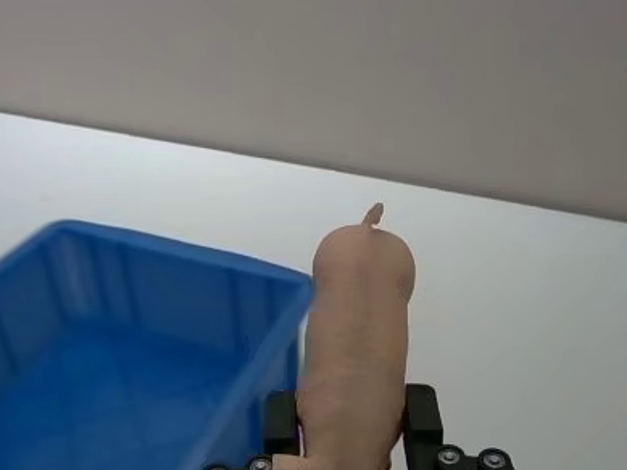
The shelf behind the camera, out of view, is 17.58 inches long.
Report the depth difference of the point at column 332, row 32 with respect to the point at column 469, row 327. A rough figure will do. Approx. 12 centimetres.
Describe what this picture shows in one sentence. A black gripper holds a long, tan, rounded object with a small nub at its tip, next to an open blue plastic bin on a white surface.
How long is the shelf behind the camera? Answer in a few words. 17.58 inches
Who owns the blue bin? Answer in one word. Unknown
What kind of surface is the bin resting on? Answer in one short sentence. It is resting on a plain white surface.
